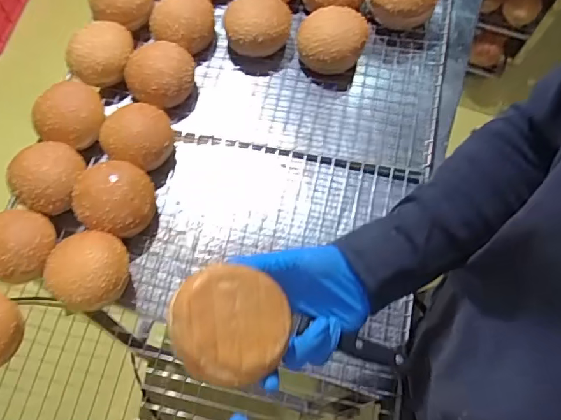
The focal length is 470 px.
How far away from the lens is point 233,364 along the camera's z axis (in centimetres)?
33.1

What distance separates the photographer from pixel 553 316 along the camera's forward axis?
0.29m

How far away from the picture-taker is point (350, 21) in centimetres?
68.9

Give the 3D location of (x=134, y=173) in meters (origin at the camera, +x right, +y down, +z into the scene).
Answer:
(-0.185, -0.045, 0.585)

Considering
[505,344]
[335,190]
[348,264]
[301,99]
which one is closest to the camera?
[505,344]

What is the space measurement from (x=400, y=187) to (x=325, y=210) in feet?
0.33

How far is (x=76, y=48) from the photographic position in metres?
0.67

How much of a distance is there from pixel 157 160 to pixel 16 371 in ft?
1.03

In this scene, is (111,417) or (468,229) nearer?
(468,229)

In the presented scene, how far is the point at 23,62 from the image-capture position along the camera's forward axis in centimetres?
194.5

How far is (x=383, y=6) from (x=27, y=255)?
0.59 metres

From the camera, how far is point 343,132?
2.242 ft

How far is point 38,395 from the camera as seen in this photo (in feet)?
1.60

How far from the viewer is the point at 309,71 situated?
716 millimetres

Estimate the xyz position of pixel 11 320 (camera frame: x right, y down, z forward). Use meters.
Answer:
(-0.305, 0.124, 0.490)

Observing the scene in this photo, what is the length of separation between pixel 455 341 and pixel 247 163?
1.187 ft

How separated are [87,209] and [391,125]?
0.42 m

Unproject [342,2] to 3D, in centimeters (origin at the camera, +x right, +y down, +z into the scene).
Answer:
(8.4, -29.3, 73.5)

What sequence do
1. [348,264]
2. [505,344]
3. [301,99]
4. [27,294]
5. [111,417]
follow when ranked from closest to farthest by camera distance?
1. [505,344]
2. [348,264]
3. [111,417]
4. [27,294]
5. [301,99]

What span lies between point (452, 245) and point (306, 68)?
398mm

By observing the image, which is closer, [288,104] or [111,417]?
[111,417]

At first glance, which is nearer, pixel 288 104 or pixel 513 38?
pixel 288 104

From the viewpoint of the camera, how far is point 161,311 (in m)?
0.55
